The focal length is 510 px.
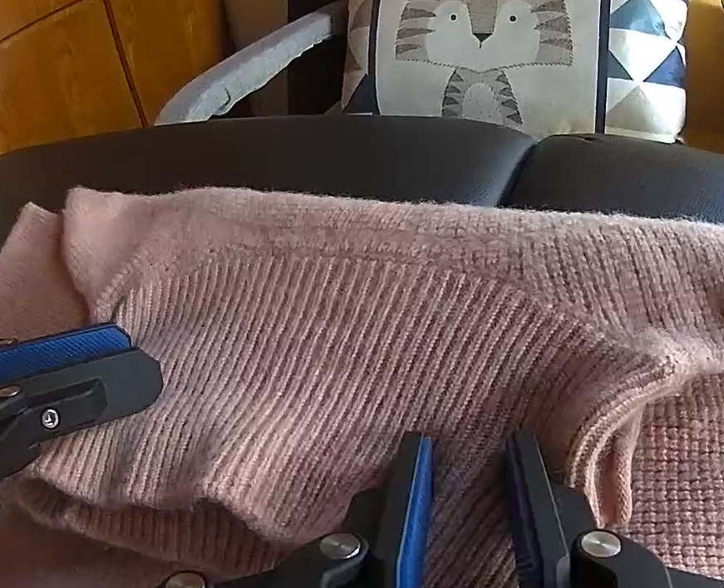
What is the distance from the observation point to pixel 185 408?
0.454 ft

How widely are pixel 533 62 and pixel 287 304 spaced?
57.9cm

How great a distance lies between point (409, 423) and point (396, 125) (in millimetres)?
250

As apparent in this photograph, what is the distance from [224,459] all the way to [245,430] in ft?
0.038

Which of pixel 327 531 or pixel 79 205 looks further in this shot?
pixel 79 205

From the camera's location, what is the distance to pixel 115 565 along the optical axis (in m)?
0.124

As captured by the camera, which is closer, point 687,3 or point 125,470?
point 125,470

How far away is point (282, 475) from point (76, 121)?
107.9cm

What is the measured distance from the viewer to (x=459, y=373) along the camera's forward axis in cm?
13.2

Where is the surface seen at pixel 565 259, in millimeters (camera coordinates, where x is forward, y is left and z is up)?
(140, -59, 10)

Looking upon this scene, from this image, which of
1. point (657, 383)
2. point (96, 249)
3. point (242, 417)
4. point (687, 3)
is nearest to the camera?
point (657, 383)

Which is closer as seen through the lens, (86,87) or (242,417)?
(242,417)

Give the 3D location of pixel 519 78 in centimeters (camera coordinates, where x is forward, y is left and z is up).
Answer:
(60.6, -19.6, 28.6)

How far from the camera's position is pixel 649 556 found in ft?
0.209

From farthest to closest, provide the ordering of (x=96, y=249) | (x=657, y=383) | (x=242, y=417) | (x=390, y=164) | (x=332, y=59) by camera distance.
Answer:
1. (x=332, y=59)
2. (x=390, y=164)
3. (x=96, y=249)
4. (x=242, y=417)
5. (x=657, y=383)

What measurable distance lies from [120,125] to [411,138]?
38.38 inches

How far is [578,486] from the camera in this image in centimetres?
9.7

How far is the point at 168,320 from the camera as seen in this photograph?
0.556ft

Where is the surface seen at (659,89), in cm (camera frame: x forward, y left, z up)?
(53.8, -36.8, 27.2)

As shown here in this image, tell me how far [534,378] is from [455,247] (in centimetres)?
4.9

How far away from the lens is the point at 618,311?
125mm

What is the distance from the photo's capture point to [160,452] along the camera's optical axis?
0.416 ft

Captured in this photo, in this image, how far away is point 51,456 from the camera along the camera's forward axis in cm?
12.6
